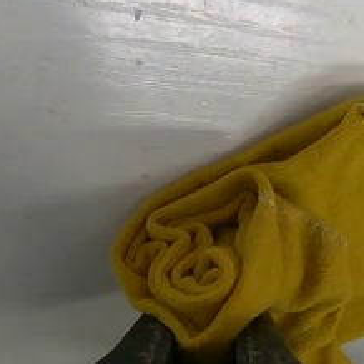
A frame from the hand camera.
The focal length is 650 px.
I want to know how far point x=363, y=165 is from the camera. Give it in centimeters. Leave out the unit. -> 14.4
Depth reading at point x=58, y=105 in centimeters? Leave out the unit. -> 12.2
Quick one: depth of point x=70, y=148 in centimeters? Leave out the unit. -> 12.8
